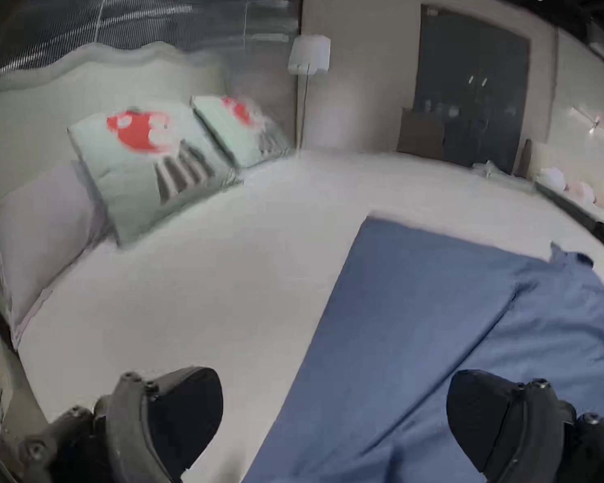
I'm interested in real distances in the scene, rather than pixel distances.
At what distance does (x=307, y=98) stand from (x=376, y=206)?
2.550 metres

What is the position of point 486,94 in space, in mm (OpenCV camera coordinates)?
(2048, -1836, 1771)

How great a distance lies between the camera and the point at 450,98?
1.981 m

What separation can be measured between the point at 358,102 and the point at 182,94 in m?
2.045

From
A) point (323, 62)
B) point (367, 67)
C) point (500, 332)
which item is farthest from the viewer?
point (367, 67)

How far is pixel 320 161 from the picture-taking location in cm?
98.7

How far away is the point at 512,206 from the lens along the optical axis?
0.576 meters

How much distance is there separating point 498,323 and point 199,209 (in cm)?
62.3

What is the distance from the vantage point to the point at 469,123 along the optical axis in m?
2.034

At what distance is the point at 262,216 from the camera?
1.579 feet

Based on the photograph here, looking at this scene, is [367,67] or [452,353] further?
[367,67]

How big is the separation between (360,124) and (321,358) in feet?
9.087

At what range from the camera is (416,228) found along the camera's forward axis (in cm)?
41.3

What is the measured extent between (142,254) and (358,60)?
9.383ft

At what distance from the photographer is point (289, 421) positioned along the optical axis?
14.9 cm

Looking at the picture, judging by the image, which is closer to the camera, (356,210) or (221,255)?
(221,255)

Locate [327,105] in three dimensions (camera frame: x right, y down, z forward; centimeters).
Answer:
(24.5, -160.7, 244.5)

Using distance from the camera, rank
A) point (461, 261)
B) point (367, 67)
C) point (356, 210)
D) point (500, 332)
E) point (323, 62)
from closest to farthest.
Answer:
1. point (500, 332)
2. point (461, 261)
3. point (356, 210)
4. point (323, 62)
5. point (367, 67)

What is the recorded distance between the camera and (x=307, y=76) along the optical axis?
227.1 cm

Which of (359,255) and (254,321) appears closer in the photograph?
(254,321)

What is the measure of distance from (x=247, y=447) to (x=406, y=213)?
1.635ft

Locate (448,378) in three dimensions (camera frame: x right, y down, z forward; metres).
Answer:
(0.133, 0.127, 0.159)

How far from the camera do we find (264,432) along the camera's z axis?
14.2cm
